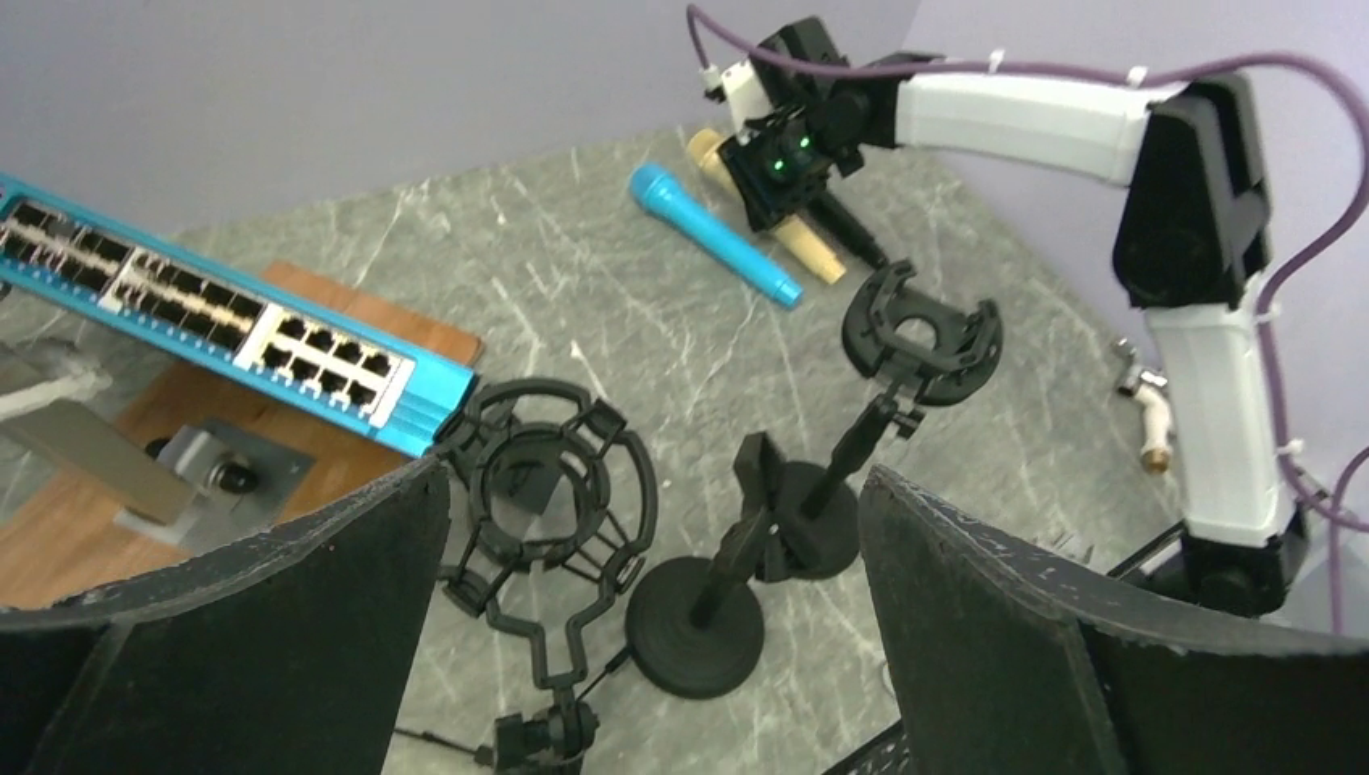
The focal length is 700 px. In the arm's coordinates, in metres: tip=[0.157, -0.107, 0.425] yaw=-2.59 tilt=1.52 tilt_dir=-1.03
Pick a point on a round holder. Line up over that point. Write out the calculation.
Round holder: at (696, 661)
Where the gripper would land: (563, 765)
Gap right in the image ≈ 0.091 m
Gap up in the image ≈ 0.072 m
Image right, in the arm's axes = (cos(yaw), sin(yaw)) = (cos(-2.59), sin(-2.59)) = (-0.852, -0.524)
Image up, in the arm's axes = (-sin(yaw), cos(yaw)) = (0.524, -0.852)
Move = gap right × image right + gap up × image up = 0.091 × (-0.852, -0.524) + 0.072 × (0.524, -0.852) = (-0.040, -0.109) m
Target = tip + move = (0.157, -0.107) + (-0.040, -0.109) = (0.117, -0.216) m
Length of the move = √((-0.040)² + (-0.109)²) = 0.116 m
Lined up to begin with (within 0.02 m)? 0.116 ≥ 0.02, so no
